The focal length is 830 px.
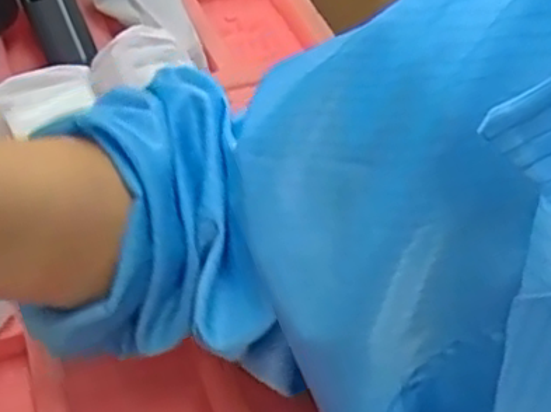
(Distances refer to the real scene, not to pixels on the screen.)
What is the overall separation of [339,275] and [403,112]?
0.216 feet

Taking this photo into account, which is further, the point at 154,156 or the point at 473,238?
the point at 154,156

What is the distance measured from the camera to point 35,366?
0.42 m

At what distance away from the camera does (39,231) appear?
0.32 metres

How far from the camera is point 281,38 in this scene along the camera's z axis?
0.69 meters

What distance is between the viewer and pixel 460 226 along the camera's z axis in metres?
0.27

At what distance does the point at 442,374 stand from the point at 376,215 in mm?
79

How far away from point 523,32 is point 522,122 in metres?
0.05

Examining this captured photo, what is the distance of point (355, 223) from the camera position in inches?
11.59

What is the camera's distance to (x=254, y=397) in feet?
1.40

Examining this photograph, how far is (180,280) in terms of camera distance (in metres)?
0.38

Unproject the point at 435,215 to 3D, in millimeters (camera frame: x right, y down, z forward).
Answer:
(51, 3, 269)

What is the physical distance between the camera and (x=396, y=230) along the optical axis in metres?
0.28

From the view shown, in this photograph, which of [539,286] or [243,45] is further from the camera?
[243,45]

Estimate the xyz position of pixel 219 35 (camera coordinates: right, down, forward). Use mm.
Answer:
(-47, -142, 689)

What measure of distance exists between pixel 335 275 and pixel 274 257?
0.087 feet

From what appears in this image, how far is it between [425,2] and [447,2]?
0.01m

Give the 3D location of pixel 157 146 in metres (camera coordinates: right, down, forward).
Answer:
(-0.051, -0.026, 0.356)

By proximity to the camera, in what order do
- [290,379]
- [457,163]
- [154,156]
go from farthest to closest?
[290,379], [154,156], [457,163]

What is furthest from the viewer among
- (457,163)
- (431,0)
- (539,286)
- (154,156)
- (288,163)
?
(154,156)

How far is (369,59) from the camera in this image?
0.29 m

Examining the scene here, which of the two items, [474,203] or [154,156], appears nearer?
[474,203]

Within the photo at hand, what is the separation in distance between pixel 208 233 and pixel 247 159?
5.5 cm
